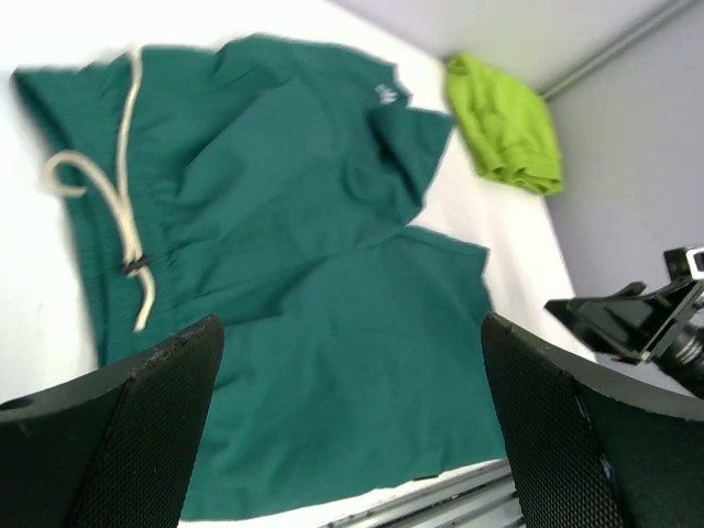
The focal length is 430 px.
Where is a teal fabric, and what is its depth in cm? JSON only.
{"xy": [279, 180], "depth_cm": 43.7}
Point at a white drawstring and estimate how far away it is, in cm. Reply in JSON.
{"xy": [118, 202], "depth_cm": 34.7}
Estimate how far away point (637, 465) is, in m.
0.07
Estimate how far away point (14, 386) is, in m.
0.28
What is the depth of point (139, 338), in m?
0.33
